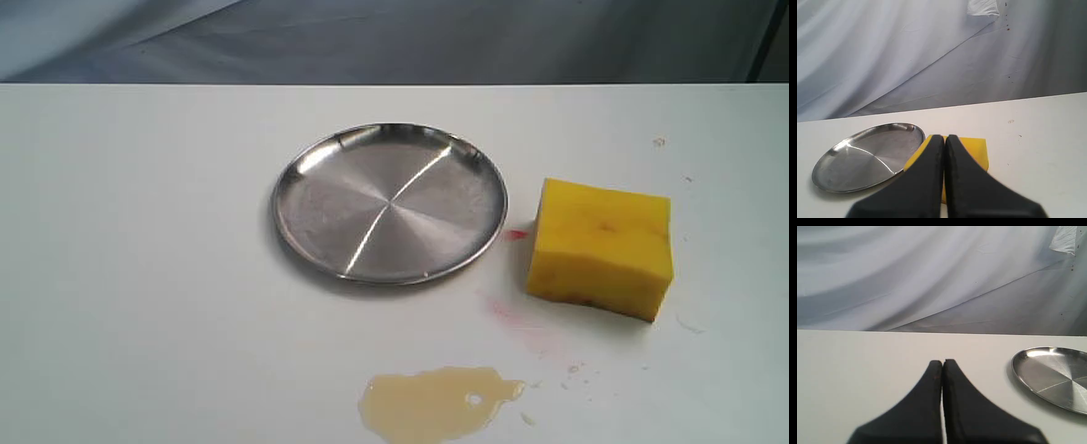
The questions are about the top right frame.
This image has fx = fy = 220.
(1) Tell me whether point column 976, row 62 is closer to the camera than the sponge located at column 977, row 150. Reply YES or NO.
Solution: NO
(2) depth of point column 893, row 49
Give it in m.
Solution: 1.224 meters
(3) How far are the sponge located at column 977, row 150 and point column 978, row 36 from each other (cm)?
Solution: 88.9 centimeters
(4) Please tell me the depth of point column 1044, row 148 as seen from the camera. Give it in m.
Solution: 0.455 meters
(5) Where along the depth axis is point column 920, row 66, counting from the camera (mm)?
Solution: 1248 millimeters
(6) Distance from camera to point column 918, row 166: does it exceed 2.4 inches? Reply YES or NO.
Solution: YES
